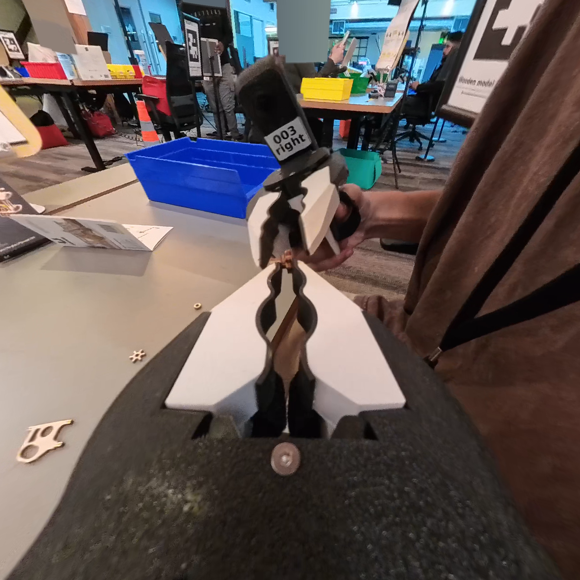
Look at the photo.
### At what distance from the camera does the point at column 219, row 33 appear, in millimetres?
Approx. 2600 millimetres

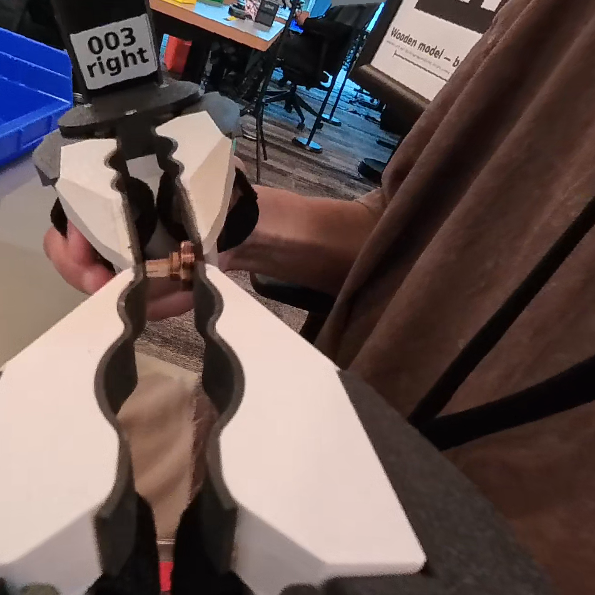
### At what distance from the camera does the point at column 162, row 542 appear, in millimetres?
Approx. 240 millimetres

